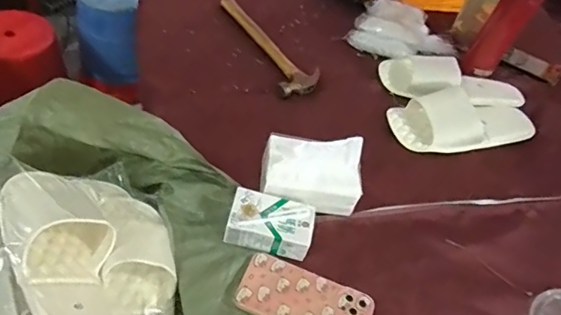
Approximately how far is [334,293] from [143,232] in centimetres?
24.4

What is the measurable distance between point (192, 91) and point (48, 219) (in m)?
0.345

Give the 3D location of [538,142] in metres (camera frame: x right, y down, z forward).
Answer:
(0.428, -0.023, 0.794)

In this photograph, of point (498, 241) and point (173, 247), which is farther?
point (498, 241)

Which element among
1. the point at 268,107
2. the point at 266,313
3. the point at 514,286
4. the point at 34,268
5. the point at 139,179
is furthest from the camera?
the point at 268,107

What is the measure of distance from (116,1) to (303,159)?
101.3 centimetres

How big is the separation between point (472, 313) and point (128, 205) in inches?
17.97

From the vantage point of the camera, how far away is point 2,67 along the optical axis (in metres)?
1.288

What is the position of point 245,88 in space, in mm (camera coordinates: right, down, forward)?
(-60, -115, 788)

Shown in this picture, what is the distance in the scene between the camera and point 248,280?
549 mm

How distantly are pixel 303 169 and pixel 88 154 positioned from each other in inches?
13.30

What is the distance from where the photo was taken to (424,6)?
1.058 meters

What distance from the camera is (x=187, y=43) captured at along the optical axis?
0.795 meters

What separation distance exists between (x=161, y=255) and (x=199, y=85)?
1.009 ft

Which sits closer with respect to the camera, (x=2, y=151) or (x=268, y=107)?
(x=2, y=151)

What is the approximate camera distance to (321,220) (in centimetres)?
61.6

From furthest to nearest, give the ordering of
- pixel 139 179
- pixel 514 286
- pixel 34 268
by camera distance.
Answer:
pixel 139 179
pixel 514 286
pixel 34 268

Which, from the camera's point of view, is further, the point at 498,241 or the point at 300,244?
the point at 498,241

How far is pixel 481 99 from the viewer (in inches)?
33.36

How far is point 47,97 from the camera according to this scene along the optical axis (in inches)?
22.84

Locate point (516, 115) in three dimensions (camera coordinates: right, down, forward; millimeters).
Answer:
(406, -71, 829)

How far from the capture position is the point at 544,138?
31.49 inches

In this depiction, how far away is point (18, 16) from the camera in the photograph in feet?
4.172
